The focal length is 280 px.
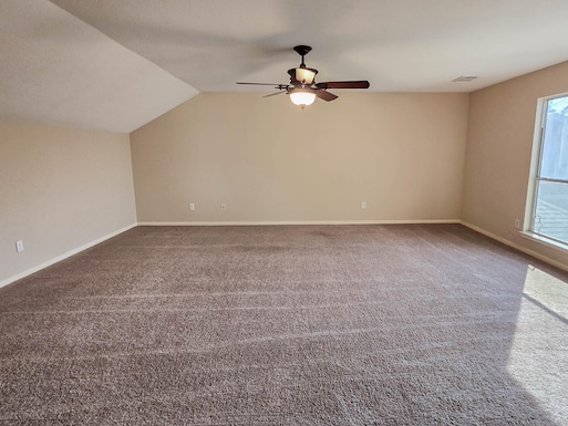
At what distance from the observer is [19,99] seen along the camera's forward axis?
9.30ft

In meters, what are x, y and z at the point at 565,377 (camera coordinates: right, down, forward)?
(1.80, 1.05, 1.69)

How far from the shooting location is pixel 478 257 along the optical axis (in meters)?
3.62

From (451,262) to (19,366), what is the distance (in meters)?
4.19

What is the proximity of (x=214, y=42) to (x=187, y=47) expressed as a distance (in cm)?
33

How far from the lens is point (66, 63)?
8.84 feet

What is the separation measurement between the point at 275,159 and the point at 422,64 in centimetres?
282

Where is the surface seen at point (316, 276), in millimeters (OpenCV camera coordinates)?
(389, 725, 3223)

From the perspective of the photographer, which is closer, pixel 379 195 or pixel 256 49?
pixel 256 49

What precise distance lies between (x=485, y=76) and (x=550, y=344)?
11.7ft

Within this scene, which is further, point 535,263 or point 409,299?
point 535,263

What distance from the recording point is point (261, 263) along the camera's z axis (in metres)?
3.60

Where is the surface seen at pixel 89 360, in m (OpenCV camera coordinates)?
(-1.33, 1.01, 2.05)

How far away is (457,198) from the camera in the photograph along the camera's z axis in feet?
17.1

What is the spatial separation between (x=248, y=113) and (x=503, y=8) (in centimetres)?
388

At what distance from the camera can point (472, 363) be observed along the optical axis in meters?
1.85

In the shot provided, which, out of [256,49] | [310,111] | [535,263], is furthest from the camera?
[310,111]

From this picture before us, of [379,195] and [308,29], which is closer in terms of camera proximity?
[308,29]

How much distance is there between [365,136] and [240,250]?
309cm

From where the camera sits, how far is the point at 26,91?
9.09 ft

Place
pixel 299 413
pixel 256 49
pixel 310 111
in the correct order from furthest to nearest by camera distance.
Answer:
pixel 310 111, pixel 256 49, pixel 299 413

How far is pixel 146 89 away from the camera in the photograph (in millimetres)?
3846

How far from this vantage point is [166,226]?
5.41 metres
